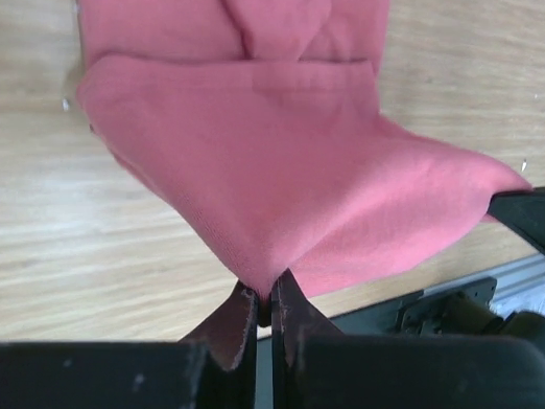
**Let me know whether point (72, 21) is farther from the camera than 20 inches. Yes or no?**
No

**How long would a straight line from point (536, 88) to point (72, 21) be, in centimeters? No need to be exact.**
~51 centimeters

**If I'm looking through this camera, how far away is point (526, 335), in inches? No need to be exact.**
~17 inches

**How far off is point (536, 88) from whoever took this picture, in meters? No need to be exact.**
~0.50 meters

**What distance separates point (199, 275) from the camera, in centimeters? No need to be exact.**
~33 centimeters

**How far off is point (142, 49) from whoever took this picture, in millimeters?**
~252 millimeters

